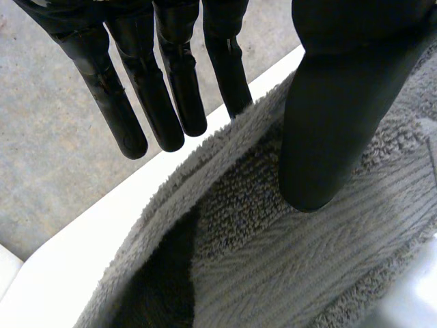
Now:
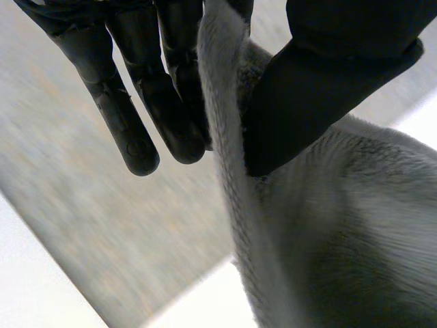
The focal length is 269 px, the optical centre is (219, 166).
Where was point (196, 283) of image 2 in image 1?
[99, 199]
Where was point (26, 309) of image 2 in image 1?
out of view
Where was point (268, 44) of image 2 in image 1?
out of view
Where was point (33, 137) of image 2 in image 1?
out of view
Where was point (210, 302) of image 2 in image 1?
[106, 209]
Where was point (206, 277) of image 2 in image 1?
[108, 192]
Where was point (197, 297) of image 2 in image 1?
[97, 209]
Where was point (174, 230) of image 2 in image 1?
[70, 147]
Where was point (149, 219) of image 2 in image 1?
[40, 135]
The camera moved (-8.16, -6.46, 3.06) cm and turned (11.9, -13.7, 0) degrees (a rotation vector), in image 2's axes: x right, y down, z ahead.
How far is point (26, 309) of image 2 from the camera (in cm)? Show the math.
Same point in image 1: out of view, so can't triangulate
Depth ≈ 56.8 cm
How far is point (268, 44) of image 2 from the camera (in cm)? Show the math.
Same point in image 1: out of view, so can't triangulate
Depth ≈ 69.2 cm
